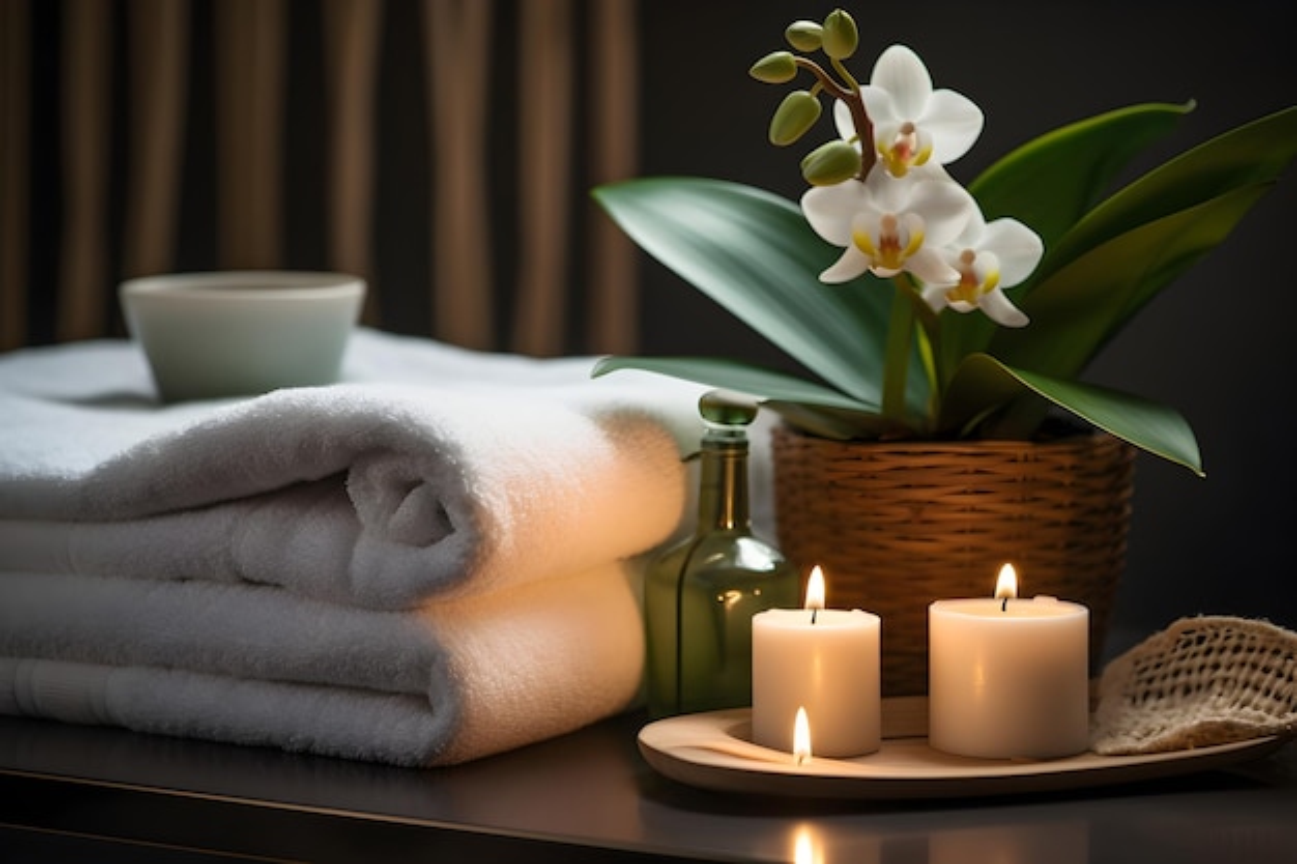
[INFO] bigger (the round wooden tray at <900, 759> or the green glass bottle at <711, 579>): the round wooden tray
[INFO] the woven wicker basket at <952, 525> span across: 0.15 m
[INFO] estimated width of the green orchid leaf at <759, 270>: 0.05 m
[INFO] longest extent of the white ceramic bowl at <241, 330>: 0.11 m
